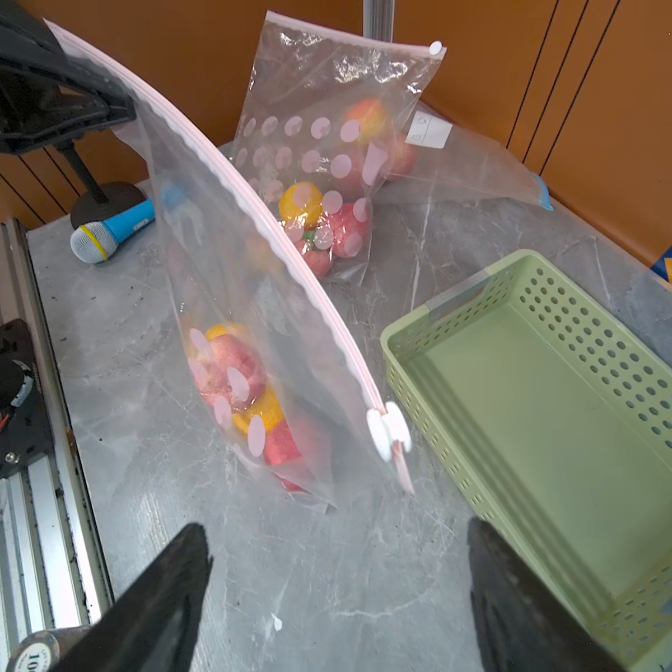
lateral move to align with the green perforated basket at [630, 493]: Right: 28 cm
the pink zipper strip at [253, 206] depth (from camera): 15 cm
the pink zipper strip at [253, 206] sideways distance from gripper: Left: 3 cm
the green perforated basket ahead of fingertips along the gripper's pointing direction: 20 cm
Vertical end effector aim correction toward the pink zipper strip at [253, 206] (wrist cam): Up
